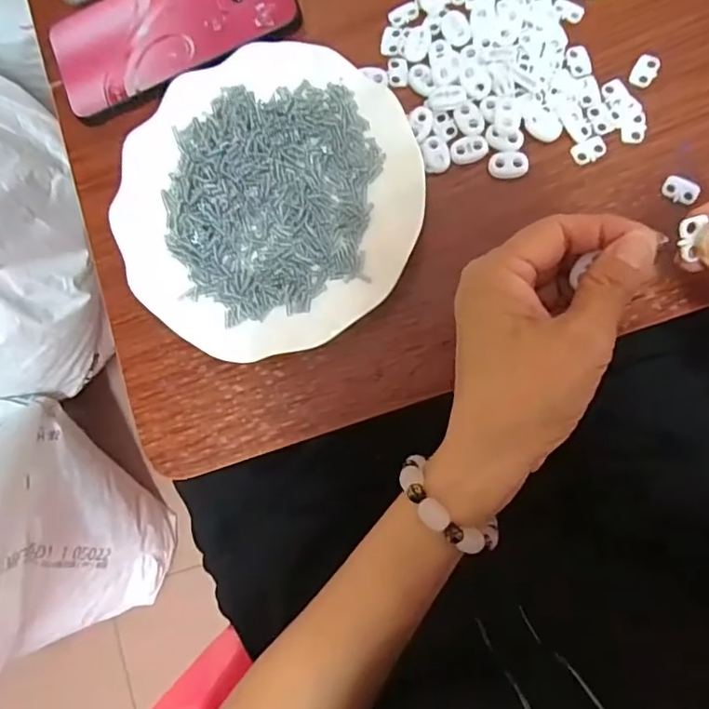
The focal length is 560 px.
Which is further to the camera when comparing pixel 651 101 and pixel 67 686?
pixel 67 686

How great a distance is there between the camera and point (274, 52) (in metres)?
0.345

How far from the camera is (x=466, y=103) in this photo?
0.336 m

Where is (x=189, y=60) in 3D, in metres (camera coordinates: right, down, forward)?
(-0.109, -0.194, 0.368)

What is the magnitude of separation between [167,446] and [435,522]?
7.52 inches

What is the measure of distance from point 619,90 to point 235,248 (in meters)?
0.246

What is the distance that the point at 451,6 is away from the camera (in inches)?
13.71

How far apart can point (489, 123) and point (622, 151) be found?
7.9 centimetres

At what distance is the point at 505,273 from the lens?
0.233 meters

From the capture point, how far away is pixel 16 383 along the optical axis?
27.23 inches

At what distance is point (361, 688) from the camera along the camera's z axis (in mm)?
257

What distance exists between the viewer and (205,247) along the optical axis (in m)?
0.343

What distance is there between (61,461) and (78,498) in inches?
1.97

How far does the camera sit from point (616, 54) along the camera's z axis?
0.331 metres

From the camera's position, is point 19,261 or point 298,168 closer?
point 298,168

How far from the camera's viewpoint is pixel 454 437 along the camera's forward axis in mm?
234

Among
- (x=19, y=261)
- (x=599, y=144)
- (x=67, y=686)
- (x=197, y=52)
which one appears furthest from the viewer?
(x=67, y=686)

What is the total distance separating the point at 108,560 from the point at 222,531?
0.385 m

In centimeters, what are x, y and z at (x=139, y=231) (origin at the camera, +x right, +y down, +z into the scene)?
(-13.3, -7.6, 34.3)

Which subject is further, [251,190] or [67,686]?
[67,686]

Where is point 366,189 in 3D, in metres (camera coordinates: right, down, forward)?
(0.007, -0.100, 0.336)

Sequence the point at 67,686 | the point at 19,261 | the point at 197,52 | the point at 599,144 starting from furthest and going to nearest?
the point at 67,686 > the point at 19,261 > the point at 197,52 > the point at 599,144

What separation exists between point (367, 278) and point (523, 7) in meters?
0.191
